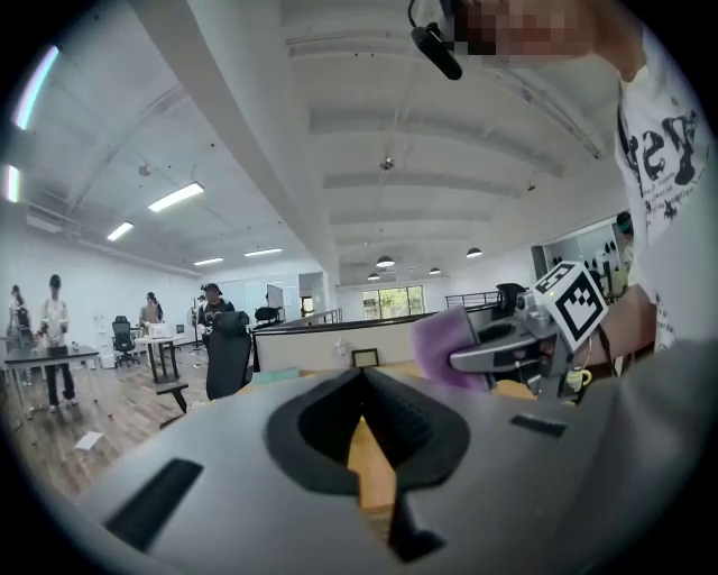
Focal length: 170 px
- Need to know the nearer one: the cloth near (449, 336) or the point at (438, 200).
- The cloth near (449, 336) is nearer.
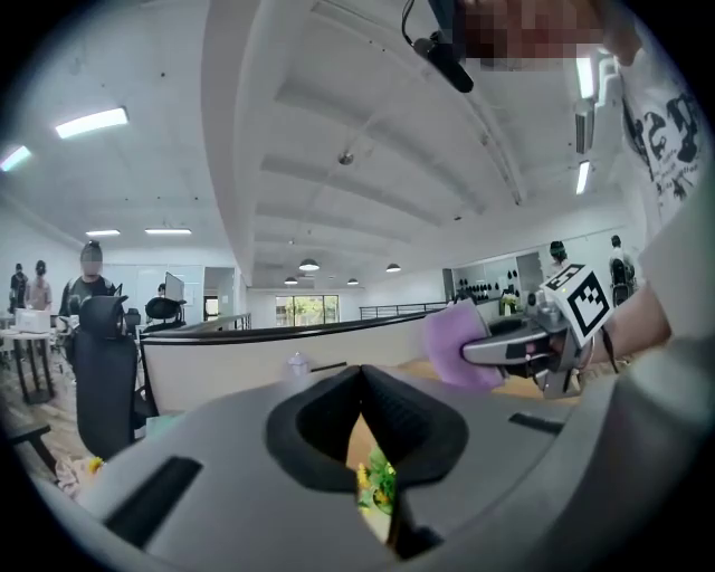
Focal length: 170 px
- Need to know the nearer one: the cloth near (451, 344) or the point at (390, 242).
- The cloth near (451, 344) is nearer.
